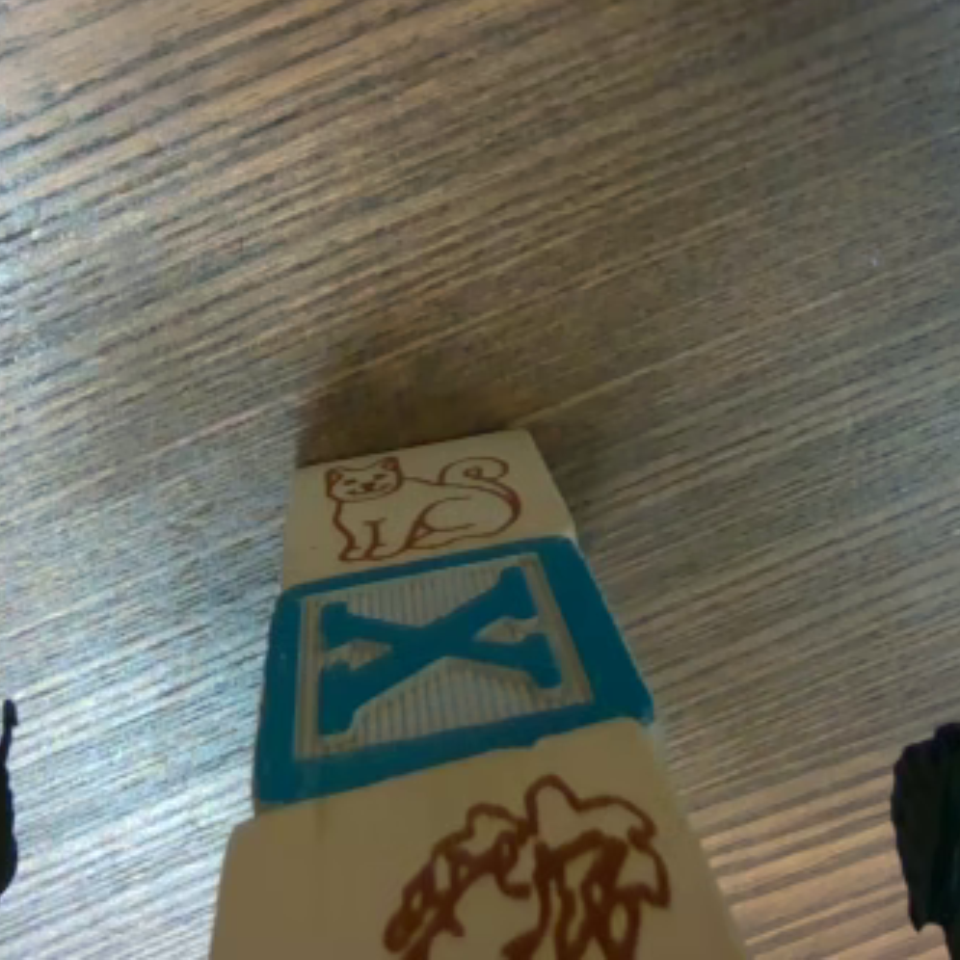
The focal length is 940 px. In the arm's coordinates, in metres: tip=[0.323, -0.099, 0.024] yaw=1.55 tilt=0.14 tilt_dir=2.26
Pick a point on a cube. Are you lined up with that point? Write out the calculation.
Cube: at (446, 657)
Spot straight below the gripper: (435, 588)
Gap right in the image ≈ -0.002 m
Gap up in the image ≈ 0.022 m, after correcting for the viewing angle (in raw pixels, the point is below the landing spot)
Image right, in the arm's axes = (cos(yaw), sin(yaw)) = (cos(1.55), sin(1.55)) = (0.021, 1.000)
Image up, in the arm's axes = (-sin(yaw), cos(yaw)) = (-1.000, 0.021)
Move = gap right * image right + gap up * image up = -0.002 * (0.021, 1.000) + 0.022 * (-1.000, 0.021) = (-0.022, -0.002) m
Target = tip + move = (0.323, -0.099) + (-0.022, -0.002) = (0.301, -0.101) m
Length of the move = sqrt((-0.022)^2 + (-0.002)^2) = 0.022 m
Lined up (within 0.02 m)? 0.022 >= 0.02, so no
